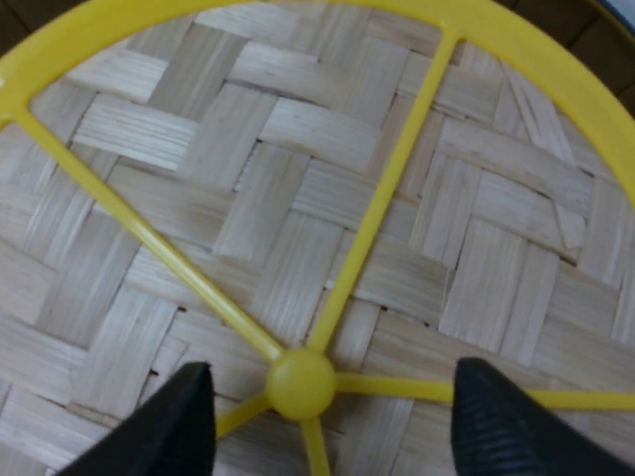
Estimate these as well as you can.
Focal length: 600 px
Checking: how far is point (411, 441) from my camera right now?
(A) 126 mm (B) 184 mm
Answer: (A)
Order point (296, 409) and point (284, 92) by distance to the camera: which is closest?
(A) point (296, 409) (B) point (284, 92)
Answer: (A)
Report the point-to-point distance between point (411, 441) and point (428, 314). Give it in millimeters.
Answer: 27 mm
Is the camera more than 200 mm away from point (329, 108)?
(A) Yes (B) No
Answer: (B)
